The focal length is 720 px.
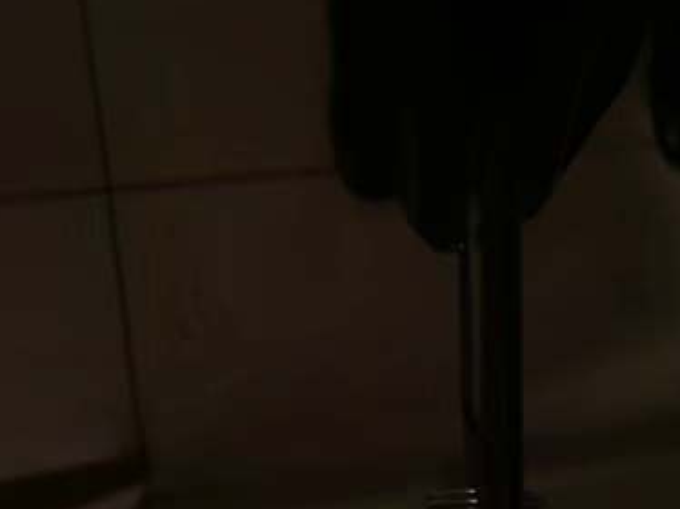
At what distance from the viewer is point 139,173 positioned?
2.131 ft

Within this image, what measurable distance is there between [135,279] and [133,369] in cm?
8.1

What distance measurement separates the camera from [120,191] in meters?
0.650

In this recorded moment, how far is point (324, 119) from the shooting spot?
0.645 meters

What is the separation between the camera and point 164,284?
2.134 ft

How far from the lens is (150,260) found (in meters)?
0.650

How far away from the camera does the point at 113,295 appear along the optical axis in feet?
2.135

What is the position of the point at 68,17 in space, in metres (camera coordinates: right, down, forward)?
(-0.227, -0.198, 0.650)

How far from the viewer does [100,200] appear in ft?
2.134

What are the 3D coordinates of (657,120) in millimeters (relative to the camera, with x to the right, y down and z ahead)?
(295, -124, 656)

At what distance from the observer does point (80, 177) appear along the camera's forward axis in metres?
0.650

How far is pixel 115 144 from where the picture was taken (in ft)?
2.132

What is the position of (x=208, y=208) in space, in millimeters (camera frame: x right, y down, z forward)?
(-114, -39, 649)
